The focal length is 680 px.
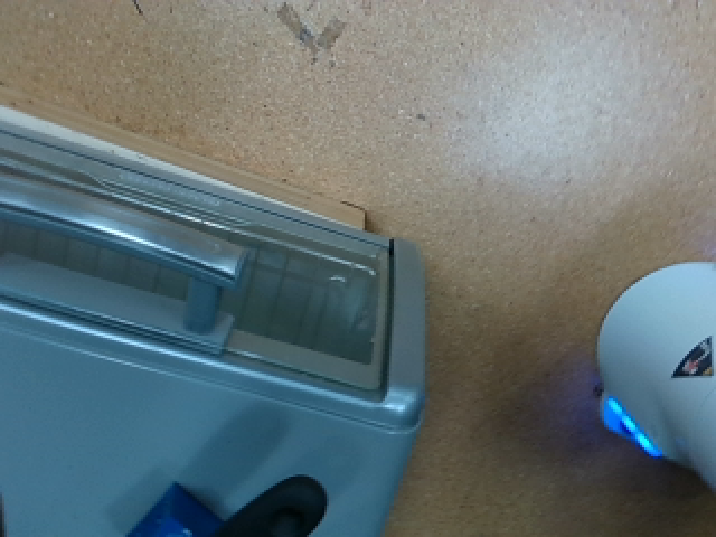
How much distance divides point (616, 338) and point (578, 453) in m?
0.12

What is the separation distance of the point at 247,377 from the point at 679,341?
315mm

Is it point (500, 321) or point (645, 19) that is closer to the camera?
point (645, 19)

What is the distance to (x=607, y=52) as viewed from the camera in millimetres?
501

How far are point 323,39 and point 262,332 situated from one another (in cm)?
22.1

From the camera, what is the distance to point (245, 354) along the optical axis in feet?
1.03

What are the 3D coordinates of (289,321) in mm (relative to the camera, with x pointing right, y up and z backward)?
(-50, -34, -427)

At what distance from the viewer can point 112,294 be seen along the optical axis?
0.32 m

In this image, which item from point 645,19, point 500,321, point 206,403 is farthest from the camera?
point 500,321

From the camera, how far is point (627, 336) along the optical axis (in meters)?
0.53

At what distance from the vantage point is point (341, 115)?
20.28 inches

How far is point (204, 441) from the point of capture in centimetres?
31.7

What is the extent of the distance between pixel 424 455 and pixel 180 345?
0.34m

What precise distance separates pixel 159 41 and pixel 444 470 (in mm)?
420

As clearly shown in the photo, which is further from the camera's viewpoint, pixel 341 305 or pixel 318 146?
pixel 318 146

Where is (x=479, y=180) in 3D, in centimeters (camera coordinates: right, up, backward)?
(8.5, 6.7, -52.9)

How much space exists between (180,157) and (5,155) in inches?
4.40

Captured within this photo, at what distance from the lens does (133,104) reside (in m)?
0.52

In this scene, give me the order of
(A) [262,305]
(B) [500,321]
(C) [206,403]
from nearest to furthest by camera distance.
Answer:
(C) [206,403], (A) [262,305], (B) [500,321]

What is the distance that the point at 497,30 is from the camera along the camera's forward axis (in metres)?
0.50

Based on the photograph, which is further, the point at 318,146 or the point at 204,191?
the point at 318,146

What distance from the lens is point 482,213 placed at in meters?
0.54

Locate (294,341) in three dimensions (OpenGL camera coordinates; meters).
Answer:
(-0.047, -0.047, -0.430)
